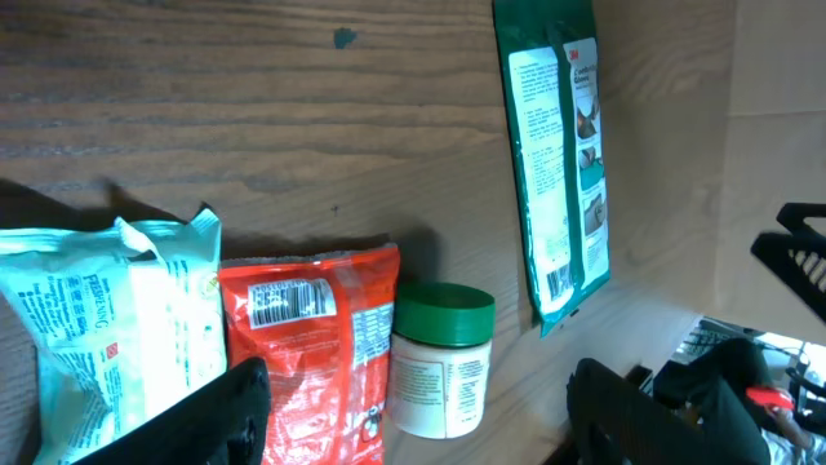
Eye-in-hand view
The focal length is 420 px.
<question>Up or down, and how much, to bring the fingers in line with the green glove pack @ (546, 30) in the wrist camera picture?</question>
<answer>up 7.1 centimeters</answer>
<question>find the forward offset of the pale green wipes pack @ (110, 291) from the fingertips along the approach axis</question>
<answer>6.0 centimeters</answer>
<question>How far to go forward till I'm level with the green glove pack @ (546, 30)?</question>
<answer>30.9 centimeters</answer>
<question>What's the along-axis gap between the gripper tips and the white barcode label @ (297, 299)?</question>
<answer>10.4 centimeters</answer>
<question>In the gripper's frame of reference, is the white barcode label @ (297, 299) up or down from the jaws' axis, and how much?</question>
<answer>down 5.0 centimeters</answer>
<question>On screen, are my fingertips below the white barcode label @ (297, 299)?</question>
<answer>yes</answer>
